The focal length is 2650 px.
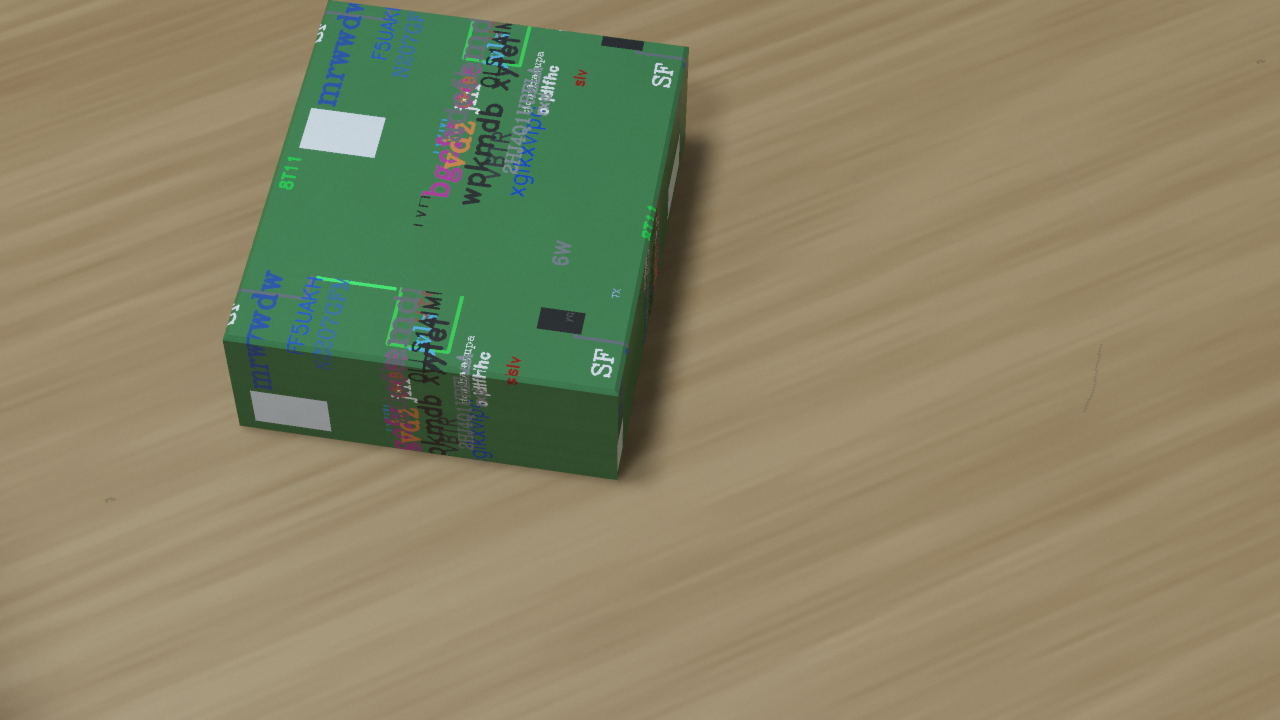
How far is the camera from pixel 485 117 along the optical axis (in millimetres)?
500

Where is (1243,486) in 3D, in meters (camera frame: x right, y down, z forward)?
(0.112, 0.023, 0.489)

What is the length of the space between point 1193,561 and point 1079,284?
64mm

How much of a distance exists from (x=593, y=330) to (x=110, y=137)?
12.3 centimetres

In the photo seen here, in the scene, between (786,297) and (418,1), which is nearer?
(786,297)

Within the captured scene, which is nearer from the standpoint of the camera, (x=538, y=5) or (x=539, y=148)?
(x=539, y=148)

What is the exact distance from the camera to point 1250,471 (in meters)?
0.49

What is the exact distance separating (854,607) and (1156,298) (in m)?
0.09

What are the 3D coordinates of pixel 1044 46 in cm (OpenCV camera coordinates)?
(8.4, -6.5, 55.1)

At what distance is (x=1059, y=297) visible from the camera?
514mm

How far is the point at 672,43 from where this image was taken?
0.55 meters

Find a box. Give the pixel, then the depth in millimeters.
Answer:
(462, 240), 483 millimeters

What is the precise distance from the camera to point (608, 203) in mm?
488

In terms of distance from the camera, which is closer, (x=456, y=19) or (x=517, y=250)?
(x=517, y=250)

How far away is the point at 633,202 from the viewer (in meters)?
0.49

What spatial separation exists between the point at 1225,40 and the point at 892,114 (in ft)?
0.24

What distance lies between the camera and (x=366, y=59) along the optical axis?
19.99 inches

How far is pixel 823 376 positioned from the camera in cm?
50.2
